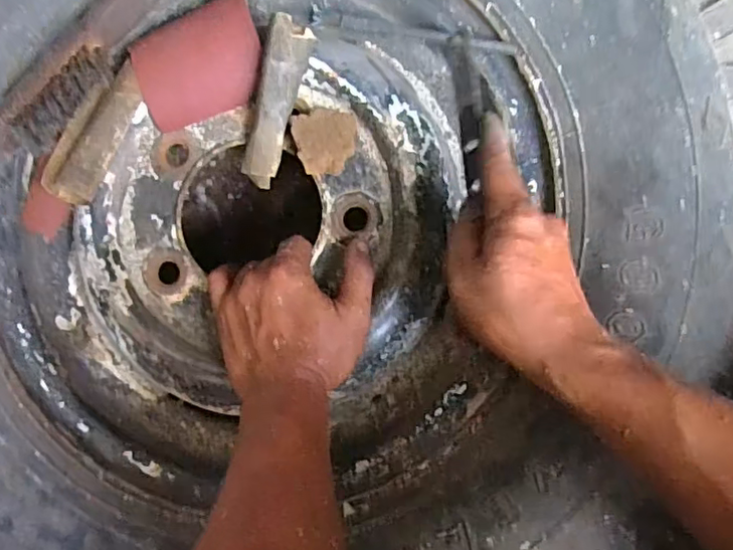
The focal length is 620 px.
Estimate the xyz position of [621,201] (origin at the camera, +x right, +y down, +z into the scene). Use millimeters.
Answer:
(163, -47, 417)

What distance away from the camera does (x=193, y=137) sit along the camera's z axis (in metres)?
0.48

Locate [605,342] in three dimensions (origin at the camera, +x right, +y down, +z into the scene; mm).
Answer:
(122, 35, 332)

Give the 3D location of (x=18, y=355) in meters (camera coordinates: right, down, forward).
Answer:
(-0.274, 0.063, 0.459)

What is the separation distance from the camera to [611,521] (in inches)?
15.67

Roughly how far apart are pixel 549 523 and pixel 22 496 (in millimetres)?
365

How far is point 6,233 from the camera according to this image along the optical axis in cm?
47.3

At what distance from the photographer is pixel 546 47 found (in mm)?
432

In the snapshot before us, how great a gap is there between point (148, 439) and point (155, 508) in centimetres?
5.6

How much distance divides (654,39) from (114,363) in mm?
460

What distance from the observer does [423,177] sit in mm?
460

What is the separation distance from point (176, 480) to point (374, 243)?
0.766 ft

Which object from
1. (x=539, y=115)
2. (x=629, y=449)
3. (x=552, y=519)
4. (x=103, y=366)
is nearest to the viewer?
(x=629, y=449)

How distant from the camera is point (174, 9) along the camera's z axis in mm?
495

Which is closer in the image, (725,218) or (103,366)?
(725,218)

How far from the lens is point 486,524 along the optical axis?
1.331 ft

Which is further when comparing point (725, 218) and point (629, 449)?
point (725, 218)

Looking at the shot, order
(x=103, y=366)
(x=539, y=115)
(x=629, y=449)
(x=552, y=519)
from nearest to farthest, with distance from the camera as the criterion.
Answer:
1. (x=629, y=449)
2. (x=552, y=519)
3. (x=539, y=115)
4. (x=103, y=366)

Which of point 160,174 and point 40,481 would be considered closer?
point 40,481

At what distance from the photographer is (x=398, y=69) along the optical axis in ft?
1.61

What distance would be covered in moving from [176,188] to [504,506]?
33.3 centimetres

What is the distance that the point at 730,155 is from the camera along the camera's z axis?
407 millimetres

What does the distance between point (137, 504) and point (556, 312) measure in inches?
12.66
